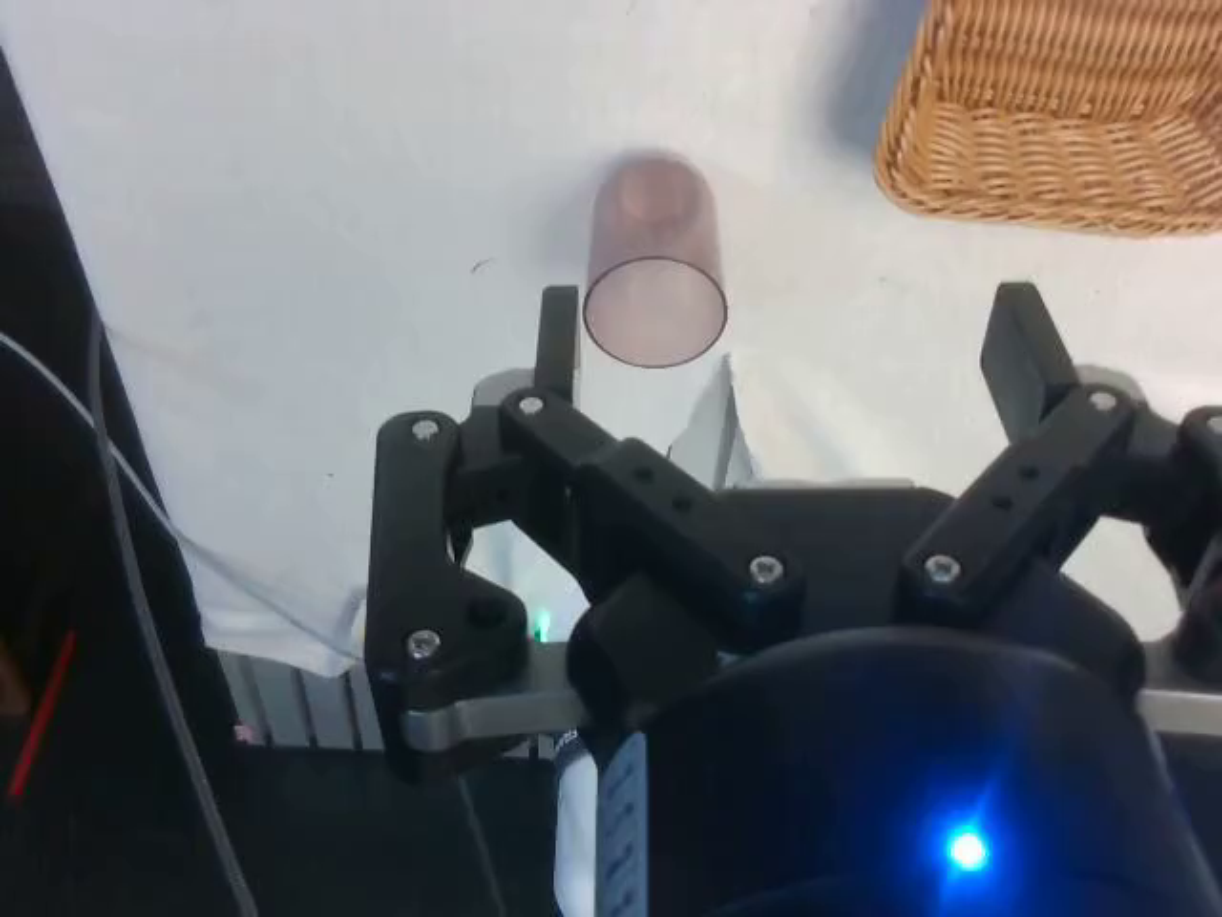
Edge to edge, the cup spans six centimetres.
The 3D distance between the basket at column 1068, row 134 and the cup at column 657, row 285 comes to twenty-one centimetres.
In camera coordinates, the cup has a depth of fifty-four centimetres.
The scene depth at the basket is fifty-six centimetres.
